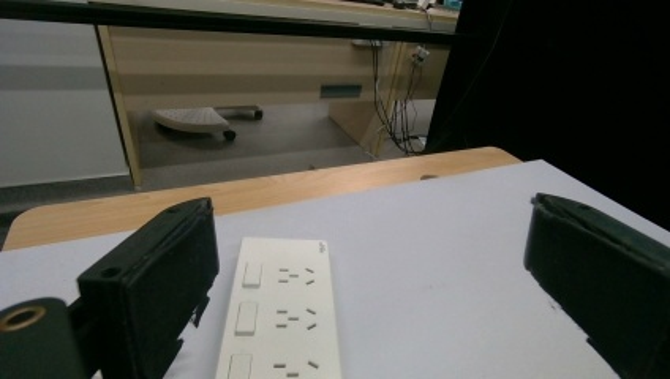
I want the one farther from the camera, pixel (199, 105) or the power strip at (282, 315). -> It would be pixel (199, 105).
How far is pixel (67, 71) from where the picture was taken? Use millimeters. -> Roughly 1075 mm from the viewpoint.
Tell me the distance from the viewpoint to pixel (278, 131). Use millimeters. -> The camera is 2032 mm from pixel (278, 131).
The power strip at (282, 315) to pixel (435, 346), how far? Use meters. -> It's about 0.13 m.
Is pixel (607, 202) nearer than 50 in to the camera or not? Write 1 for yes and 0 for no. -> 1
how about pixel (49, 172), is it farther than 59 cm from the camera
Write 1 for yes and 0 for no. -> 1
